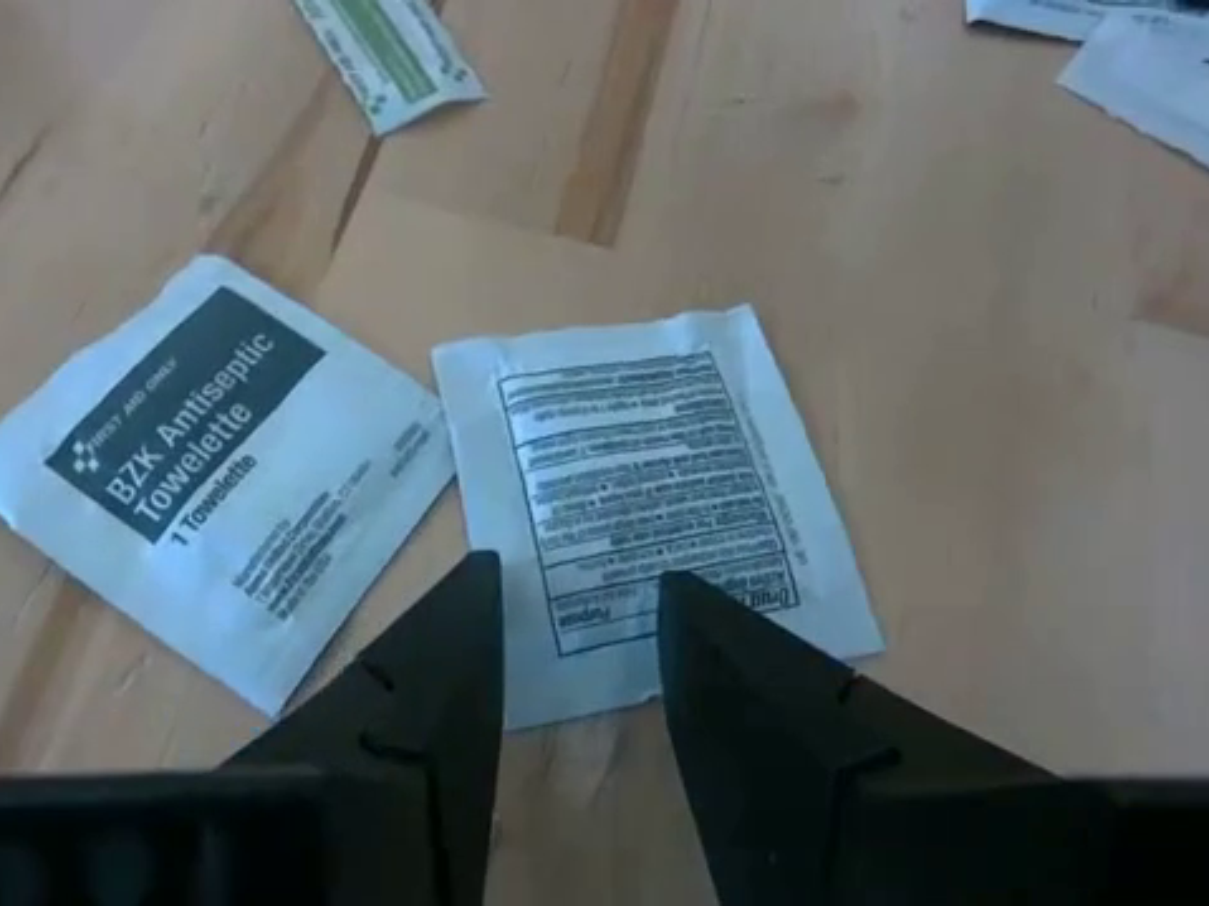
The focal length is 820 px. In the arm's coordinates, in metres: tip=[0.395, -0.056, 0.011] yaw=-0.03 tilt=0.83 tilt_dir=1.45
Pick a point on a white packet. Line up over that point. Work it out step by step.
White packet: pixel (657, 505)
Going straight down, the gripper lands at: (583, 606)
Offset right in the image ≈ 0.011 m
Offset up in the image ≈ 0.014 m
Image right, in the arm's axes = (cos(yaw), sin(yaw)) = (cos(-0.03), sin(-0.03)) = (1.000, -0.030)
Image up, in the arm's axes = (-sin(yaw), cos(yaw)) = (0.030, 1.000)
Move = offset right · image right + offset up · image up = 0.011 · (1.000, -0.030) + 0.014 · (0.030, 1.000) = (0.011, 0.014) m
Goal = tip + move = (0.395, -0.056) + (0.011, 0.014) = (0.406, -0.042) m
Distance to move = √(0.011² + 0.014²) = 0.018 m
Lined up already (within 0.02 m)? 0.018 < 0.02, so yes
